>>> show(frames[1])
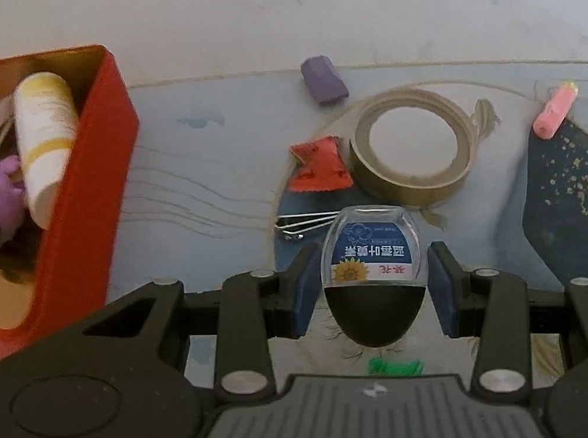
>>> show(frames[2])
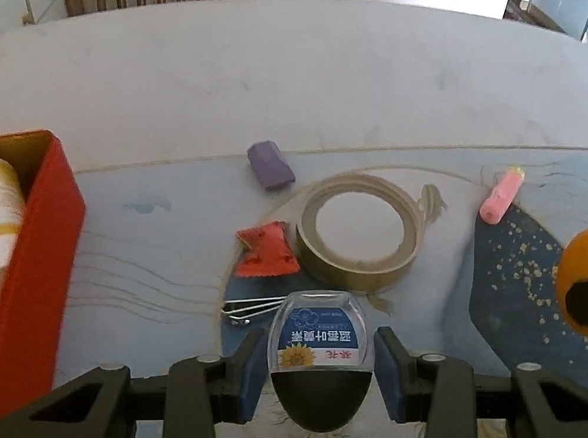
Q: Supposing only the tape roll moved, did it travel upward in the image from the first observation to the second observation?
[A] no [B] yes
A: A
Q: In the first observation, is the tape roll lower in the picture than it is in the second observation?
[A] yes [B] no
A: B
